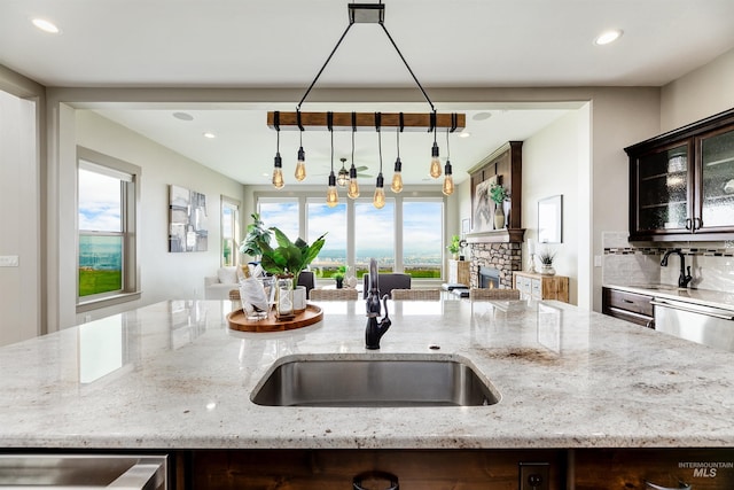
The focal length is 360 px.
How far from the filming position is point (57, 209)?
3.31 metres

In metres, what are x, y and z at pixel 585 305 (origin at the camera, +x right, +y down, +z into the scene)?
(2.08, 0.58, 3.39)

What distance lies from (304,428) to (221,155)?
5.94m

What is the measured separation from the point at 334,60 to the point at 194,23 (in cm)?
100

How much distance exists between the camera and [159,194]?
525 cm

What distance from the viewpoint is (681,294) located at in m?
2.64

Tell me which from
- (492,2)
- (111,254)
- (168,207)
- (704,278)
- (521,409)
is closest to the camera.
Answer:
(521,409)

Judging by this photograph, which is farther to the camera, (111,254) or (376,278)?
(111,254)

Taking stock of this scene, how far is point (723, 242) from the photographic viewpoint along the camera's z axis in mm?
2760

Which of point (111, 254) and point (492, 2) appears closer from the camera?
point (492, 2)

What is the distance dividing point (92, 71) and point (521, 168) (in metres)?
5.02

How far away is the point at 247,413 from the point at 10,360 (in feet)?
3.15

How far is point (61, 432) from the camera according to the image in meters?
0.72

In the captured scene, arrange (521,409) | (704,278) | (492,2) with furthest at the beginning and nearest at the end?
(704,278) → (492,2) → (521,409)

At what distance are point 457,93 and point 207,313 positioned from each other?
281 centimetres

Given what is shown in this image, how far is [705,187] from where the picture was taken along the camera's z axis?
2.61 m

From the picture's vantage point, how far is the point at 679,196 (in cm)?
283

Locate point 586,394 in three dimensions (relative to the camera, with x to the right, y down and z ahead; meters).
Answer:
(0.55, 0.37, 0.88)

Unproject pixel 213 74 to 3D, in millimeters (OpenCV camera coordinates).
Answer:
(-1309, -1461, 3047)

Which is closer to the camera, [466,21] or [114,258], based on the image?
[466,21]

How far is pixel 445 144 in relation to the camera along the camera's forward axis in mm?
5125

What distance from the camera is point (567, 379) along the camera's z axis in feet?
3.22

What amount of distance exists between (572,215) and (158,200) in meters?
5.46
